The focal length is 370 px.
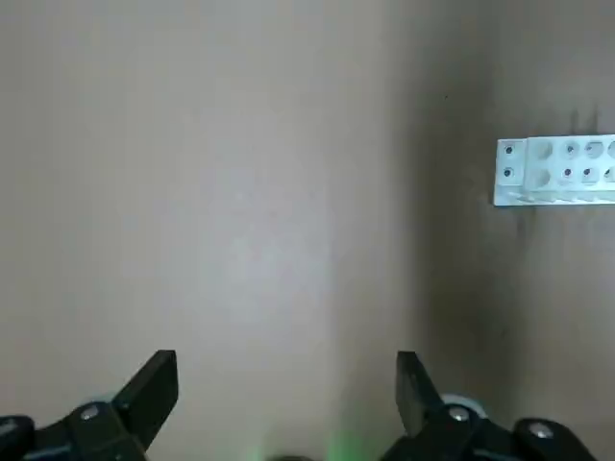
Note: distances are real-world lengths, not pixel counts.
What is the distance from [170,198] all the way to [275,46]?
0.29 meters

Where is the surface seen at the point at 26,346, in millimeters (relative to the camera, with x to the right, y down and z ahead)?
(-528, 207, 690)

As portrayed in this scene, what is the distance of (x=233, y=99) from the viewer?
1.866 ft

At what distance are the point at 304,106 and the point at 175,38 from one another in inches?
8.57

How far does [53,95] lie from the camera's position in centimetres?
58.7

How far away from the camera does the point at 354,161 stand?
0.58 m

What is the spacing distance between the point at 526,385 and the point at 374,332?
0.922 feet

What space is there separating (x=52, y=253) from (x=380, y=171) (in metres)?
0.58

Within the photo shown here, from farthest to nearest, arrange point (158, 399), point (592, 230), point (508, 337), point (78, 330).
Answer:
point (78, 330) > point (508, 337) > point (592, 230) > point (158, 399)

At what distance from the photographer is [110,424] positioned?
9.2cm

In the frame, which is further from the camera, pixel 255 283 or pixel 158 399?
pixel 255 283

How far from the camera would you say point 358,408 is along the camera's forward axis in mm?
672

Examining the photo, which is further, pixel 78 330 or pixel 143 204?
pixel 78 330

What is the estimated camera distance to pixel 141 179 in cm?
60.7

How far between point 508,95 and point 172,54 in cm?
50.5

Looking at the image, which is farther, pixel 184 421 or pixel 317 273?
pixel 184 421

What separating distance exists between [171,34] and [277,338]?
0.52 metres

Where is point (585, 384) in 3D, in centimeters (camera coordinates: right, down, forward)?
(47.3, 25.5, 63.3)

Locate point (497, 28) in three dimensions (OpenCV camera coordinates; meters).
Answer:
(0.267, -0.295, 0.524)

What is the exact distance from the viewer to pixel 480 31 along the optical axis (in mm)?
526

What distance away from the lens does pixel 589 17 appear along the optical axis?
1.684 ft

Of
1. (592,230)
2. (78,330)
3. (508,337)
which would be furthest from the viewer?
(78,330)

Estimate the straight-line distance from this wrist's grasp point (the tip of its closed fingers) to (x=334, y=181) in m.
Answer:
0.45

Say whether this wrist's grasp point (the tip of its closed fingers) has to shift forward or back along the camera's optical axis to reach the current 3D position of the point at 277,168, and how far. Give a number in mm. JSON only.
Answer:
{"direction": "forward", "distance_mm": 432}

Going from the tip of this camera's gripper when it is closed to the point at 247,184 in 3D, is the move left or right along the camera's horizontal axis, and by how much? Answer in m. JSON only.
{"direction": "left", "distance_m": 0.090}

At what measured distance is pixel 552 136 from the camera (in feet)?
1.74

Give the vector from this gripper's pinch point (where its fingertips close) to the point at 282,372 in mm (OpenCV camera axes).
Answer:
(-40, 194, 510)
